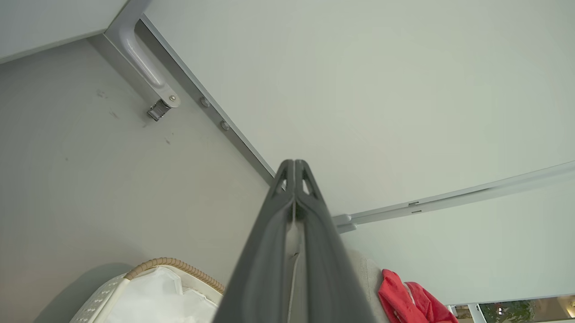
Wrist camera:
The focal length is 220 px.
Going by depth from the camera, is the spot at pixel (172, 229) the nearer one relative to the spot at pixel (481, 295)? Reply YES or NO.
YES
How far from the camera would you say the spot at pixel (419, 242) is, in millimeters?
954
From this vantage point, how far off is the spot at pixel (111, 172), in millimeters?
447
